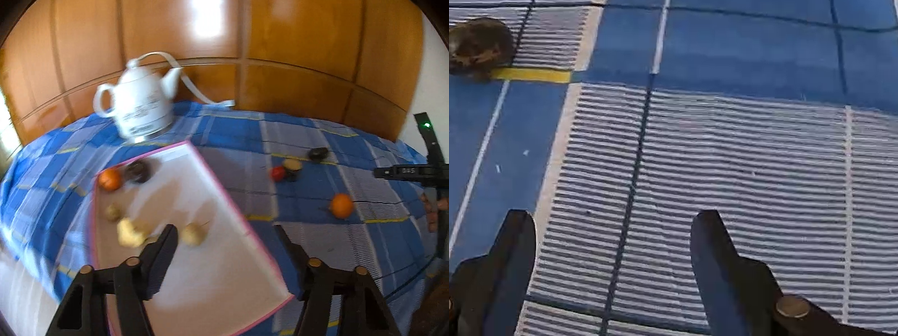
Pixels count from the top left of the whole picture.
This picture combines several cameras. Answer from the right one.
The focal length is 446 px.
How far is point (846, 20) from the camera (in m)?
0.213
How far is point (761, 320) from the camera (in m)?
0.072
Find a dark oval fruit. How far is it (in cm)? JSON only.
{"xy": [470, 47], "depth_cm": 20.6}
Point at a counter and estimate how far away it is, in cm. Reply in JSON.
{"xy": [767, 32], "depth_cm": 21.7}
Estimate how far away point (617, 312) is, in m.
0.162
